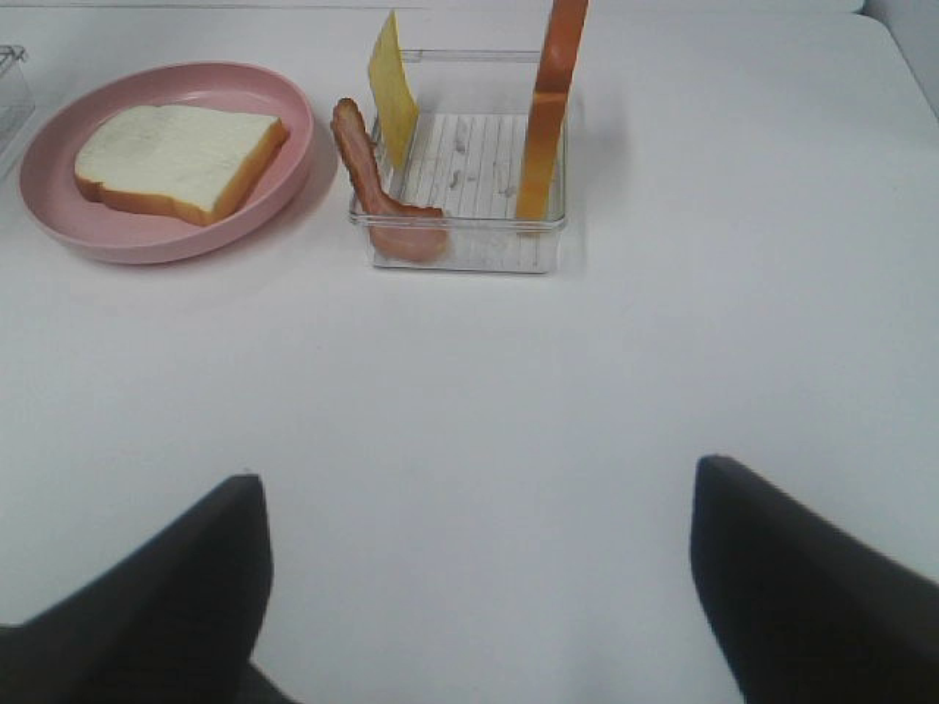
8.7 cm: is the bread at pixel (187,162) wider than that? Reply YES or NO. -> YES
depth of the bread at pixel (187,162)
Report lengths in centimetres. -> Roughly 51.4 cm
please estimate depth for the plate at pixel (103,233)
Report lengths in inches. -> Roughly 19.7 in
